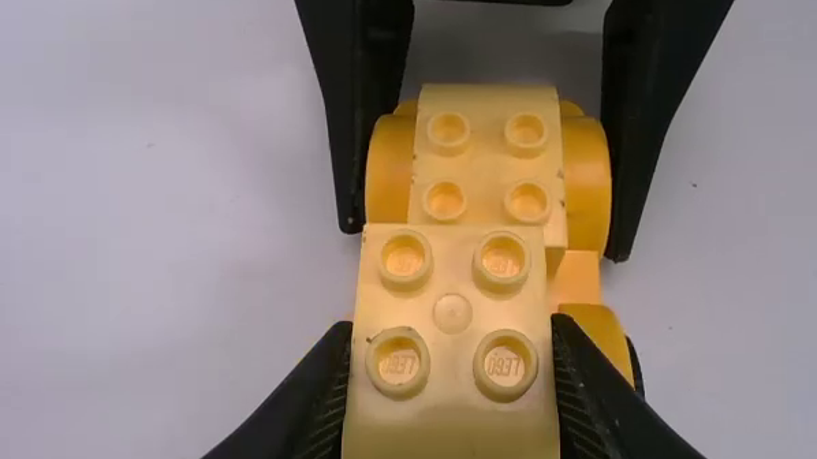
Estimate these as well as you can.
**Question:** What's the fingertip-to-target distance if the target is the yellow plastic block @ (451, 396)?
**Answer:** roughly 0.6 inches

